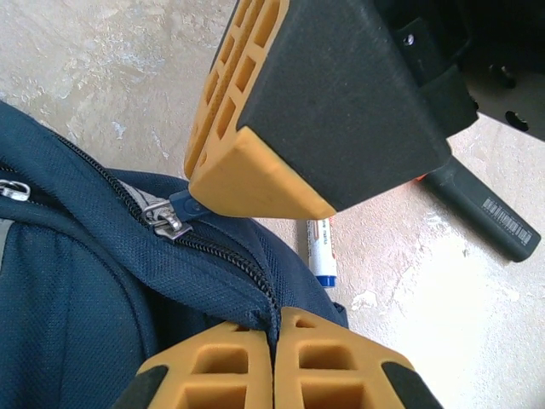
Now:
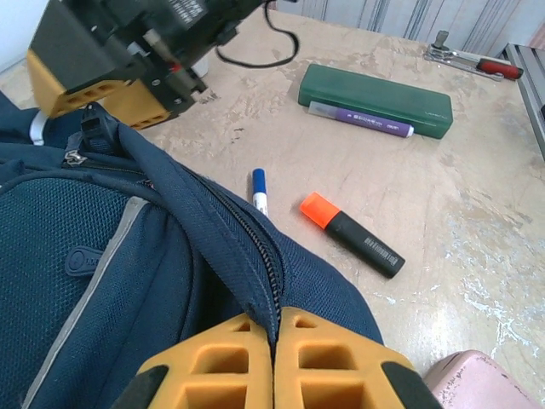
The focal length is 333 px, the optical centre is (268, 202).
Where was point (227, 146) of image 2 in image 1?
hidden
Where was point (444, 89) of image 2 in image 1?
out of view
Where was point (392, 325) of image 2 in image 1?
[513, 333]
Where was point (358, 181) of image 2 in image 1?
hidden
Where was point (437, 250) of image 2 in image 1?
out of view
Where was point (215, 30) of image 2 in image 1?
moved
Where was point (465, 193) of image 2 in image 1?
out of view
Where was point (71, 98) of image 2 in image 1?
moved
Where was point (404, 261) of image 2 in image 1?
[539, 238]
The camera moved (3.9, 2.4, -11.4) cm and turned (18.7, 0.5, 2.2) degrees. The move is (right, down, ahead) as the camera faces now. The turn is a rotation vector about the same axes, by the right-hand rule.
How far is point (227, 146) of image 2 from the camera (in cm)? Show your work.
Match in image 1: hidden, so can't triangulate
Estimated depth ≈ 38.4 cm
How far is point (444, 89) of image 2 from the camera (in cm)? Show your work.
Match in image 1: out of view, so can't triangulate
Estimated depth ≈ 50.1 cm
